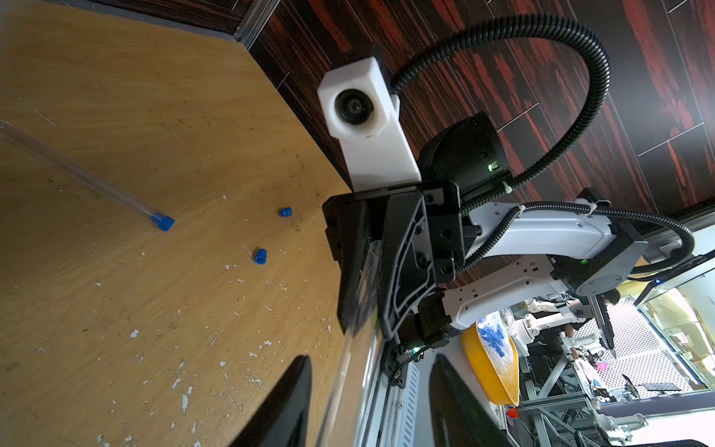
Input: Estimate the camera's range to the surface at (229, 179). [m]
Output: 0.421
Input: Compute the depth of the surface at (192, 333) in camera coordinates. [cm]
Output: 28.6
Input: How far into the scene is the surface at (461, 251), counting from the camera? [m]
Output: 0.183
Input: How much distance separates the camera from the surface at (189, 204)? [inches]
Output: 13.8
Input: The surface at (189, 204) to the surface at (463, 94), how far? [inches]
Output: 23.7
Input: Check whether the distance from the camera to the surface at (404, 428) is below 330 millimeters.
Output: no
